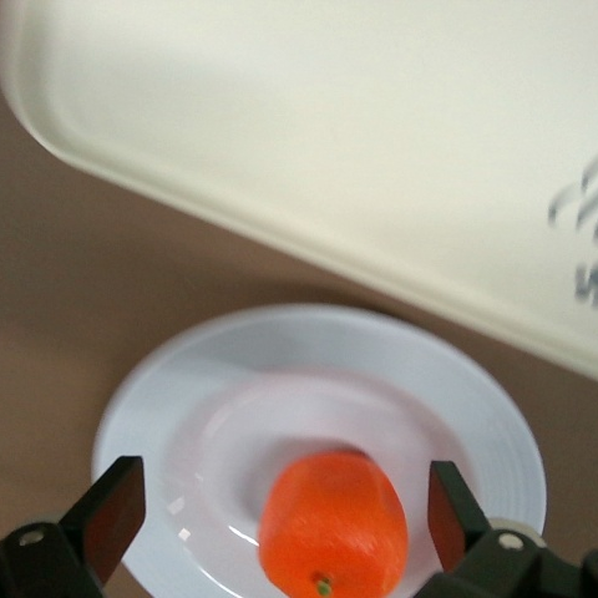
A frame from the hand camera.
I'm aiming for the plate at pixel (226, 398): left or right from here? Going by the photo, left.
Per the end effector's camera, does it need to go up or down to point at the plate at pixel (226, 398)? Shift up.
Determine whether the orange at pixel (332, 522) is positioned to the right of the gripper in the frame. (Y/N) Y.
How far forward must the end effector still travel before its fingertips come level with the plate at pixel (226, 398)? A rough figure will do. 68mm along the approach axis.
What forward distance along the tool axis separates the fingertips from the orange at pixel (332, 522)? A rough figure will do. About 36mm.
How much higher or lower than the tool line is the orange at pixel (332, 522), as seen by the wrist camera? A rough figure will do. The orange at pixel (332, 522) is 33mm down.
